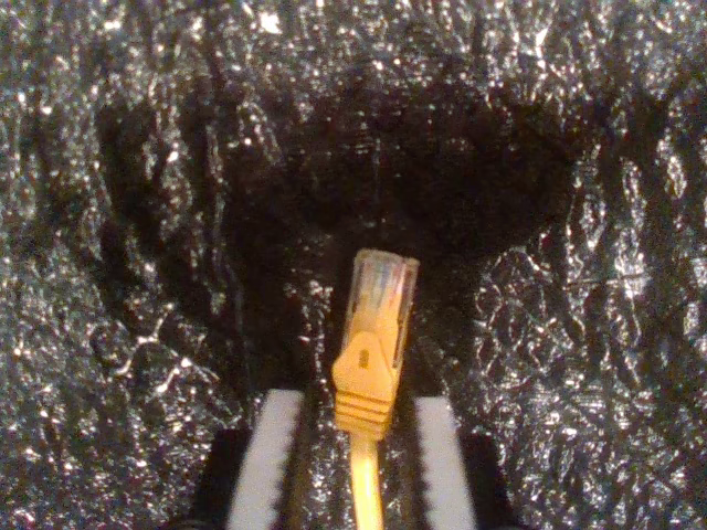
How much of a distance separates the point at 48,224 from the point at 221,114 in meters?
0.037

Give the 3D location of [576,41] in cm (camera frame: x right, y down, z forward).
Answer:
(3.7, -3.8, 11.7)

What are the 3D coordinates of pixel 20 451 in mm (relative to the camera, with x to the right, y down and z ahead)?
(-71, 39, 142)

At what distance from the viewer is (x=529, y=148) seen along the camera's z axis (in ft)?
0.410

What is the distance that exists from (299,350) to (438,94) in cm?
5.8

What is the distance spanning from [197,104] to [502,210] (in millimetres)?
59

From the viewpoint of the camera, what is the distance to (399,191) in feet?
0.413

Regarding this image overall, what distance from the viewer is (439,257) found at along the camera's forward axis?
0.436 ft

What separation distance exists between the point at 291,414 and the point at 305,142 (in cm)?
5.2

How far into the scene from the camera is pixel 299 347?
138mm

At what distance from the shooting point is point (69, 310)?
129 mm

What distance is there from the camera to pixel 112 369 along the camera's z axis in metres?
0.135

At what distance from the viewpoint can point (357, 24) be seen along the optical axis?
0.111 meters

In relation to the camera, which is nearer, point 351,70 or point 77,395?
point 351,70

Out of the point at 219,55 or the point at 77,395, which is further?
the point at 77,395

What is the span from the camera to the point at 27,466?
14.4 centimetres

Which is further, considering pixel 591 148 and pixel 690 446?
pixel 690 446
